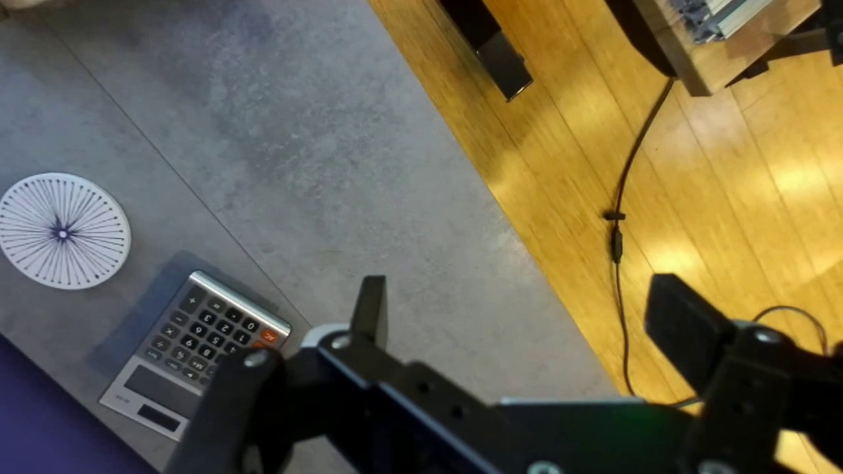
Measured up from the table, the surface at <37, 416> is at 1.9 centimetres.
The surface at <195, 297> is 3.5 centimetres above the table.
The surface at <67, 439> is 2.0 centimetres above the table.
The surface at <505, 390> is 0.0 centimetres above the table.
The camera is 45.7 centimetres above the table.
